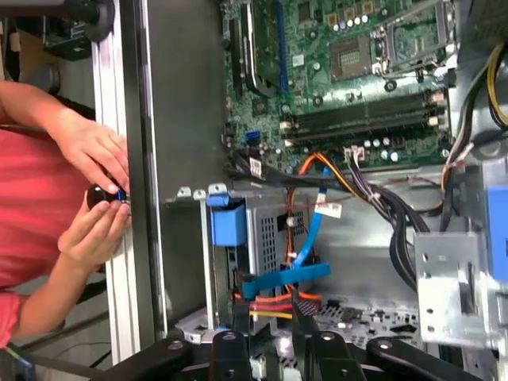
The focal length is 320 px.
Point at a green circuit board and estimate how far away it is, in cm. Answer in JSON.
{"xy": [327, 59], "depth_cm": 34.6}
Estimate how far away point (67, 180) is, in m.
0.686
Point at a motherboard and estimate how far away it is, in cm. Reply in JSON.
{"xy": [337, 78], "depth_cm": 33.8}
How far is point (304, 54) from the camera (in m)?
0.359
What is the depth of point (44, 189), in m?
0.645
